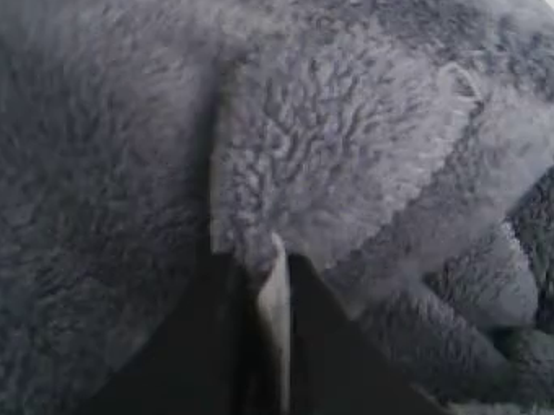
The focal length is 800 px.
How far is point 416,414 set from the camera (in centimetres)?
7.7

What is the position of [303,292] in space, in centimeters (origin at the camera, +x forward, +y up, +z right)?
(10.4, -1.1, 0.3)

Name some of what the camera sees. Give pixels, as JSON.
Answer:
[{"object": "towel", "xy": [134, 67]}]

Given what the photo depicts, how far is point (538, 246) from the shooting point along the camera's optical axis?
0.565 ft

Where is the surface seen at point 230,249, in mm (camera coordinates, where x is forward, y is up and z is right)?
(125, -7, -7)

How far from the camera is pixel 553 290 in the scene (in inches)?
6.74

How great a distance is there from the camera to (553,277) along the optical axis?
0.17 metres

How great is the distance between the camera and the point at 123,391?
0.08m

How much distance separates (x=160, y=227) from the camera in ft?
0.45

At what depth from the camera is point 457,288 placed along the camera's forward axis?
6.42 inches

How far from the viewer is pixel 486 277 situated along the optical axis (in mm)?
164
